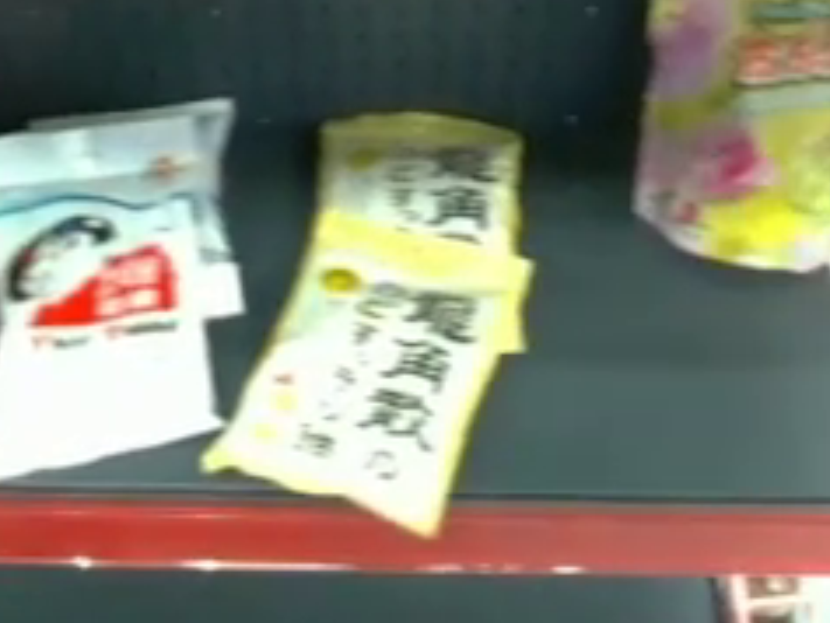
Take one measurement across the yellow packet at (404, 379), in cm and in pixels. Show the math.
True size ~ 12.1 cm
Edges: (277, 330), (473, 407)
Size in the image = sqrt((473 - 277)**2 + (407 - 330)**2) = 211 px
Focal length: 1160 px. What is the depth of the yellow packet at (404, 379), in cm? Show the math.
Depth = focal length * true size / size in the image = 1160 * 12.1 / 211 = 66.5 cm
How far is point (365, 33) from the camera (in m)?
0.759
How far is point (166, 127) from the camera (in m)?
0.740
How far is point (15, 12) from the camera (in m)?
0.762
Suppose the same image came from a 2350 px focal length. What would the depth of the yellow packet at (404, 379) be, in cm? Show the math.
Depth = focal length * true size / size in the image = 2350 * 12.1 / 211 = 134.8 cm
